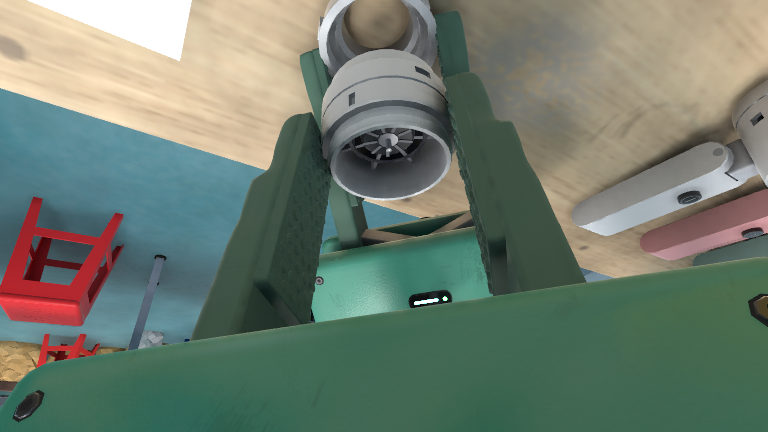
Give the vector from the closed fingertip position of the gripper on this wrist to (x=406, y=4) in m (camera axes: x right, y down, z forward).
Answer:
(0.009, -0.049, 0.020)

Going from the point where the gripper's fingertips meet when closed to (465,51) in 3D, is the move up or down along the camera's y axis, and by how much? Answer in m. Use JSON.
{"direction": "up", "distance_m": 0.027}

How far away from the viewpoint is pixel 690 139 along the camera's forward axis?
255 millimetres

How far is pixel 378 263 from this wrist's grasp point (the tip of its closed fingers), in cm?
6.6

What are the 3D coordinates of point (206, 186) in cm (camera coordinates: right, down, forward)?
(-75.9, -12.6, 165.1)

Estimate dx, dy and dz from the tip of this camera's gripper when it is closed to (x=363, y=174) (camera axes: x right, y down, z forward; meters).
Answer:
(-0.008, 0.024, 0.005)

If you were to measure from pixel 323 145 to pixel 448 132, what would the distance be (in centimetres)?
4.1

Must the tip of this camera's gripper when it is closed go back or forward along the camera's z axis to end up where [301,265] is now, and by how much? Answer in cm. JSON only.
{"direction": "back", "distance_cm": 4.5}

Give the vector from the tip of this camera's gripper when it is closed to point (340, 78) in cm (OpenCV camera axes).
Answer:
(-1.4, -0.5, -1.6)

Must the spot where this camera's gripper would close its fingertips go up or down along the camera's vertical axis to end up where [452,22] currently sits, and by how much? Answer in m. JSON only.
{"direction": "up", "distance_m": 0.038}

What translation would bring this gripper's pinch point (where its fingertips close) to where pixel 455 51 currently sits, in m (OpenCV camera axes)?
(0.029, -0.027, 0.015)

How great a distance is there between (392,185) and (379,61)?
0.148 ft

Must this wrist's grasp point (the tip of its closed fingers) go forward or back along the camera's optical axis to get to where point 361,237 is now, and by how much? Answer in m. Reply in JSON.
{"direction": "forward", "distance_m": 0.043}

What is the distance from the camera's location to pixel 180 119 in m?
0.218

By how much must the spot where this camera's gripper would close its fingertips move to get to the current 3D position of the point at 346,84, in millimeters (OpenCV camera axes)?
(-12, -2, -20)

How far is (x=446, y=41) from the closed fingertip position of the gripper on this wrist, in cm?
4.3

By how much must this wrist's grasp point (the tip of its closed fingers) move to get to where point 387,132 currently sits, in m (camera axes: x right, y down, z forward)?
(0.001, 0.011, -0.009)

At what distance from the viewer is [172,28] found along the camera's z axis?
0.175 metres

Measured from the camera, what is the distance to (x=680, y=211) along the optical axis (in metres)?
0.329
